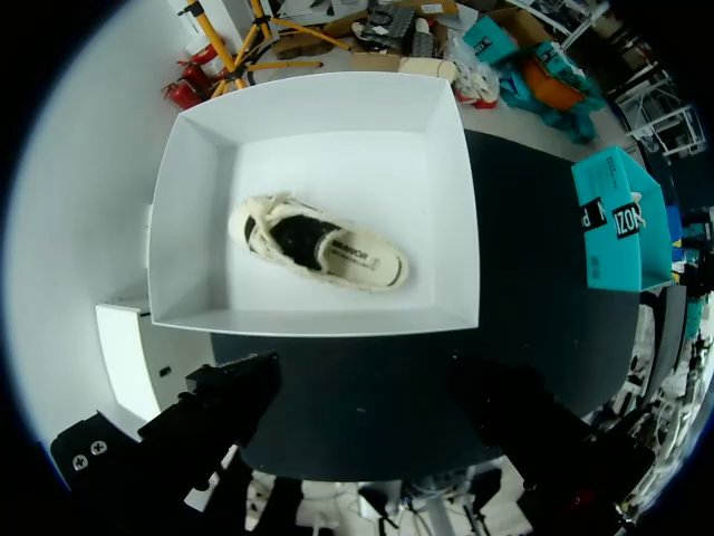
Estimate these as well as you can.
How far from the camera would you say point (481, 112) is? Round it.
1.10 m.
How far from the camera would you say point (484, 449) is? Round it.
0.35 m.
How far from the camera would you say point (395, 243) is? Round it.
0.34 m.
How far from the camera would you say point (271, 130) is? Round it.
0.31 m.
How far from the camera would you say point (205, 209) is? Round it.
0.32 m.
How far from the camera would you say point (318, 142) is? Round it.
0.34 m.
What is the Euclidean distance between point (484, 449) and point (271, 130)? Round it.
The distance is about 0.73 m.
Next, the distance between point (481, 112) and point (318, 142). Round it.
I get 1.38 m.
